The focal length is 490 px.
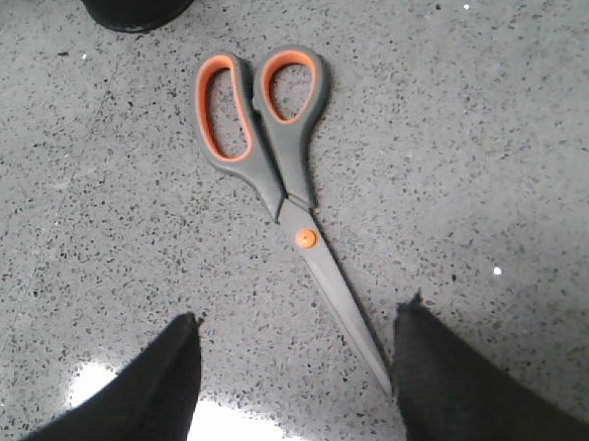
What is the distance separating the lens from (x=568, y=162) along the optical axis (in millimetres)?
237

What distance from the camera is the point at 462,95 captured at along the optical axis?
257 millimetres

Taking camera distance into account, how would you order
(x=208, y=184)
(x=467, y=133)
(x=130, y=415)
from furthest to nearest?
(x=208, y=184) > (x=467, y=133) > (x=130, y=415)

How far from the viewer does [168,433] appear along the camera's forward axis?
0.288 ft

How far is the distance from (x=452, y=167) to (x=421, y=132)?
2.4 centimetres

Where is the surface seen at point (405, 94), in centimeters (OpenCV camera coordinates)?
(6.0, -6.8, 26.4)

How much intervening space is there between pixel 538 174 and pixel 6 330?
0.929ft

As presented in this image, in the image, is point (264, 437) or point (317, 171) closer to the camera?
point (264, 437)

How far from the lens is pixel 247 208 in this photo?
26.3 centimetres

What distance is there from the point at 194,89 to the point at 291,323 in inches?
5.48

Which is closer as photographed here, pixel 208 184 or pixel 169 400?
pixel 169 400

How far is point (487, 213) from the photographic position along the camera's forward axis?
23.7 centimetres

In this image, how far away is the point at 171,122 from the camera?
0.29 m

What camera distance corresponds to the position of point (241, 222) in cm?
26.1

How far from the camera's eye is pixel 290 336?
9.40 inches

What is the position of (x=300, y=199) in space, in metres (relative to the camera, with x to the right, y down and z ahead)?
(0.003, -0.011, 0.251)

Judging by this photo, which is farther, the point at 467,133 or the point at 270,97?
the point at 270,97

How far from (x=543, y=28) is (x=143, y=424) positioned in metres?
0.27

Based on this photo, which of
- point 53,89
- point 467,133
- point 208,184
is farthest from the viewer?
point 53,89

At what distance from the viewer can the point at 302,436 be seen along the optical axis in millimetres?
226

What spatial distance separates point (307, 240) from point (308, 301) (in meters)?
0.03

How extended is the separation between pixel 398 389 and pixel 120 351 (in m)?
0.18

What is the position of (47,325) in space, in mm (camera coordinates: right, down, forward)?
(-129, 55, 264)
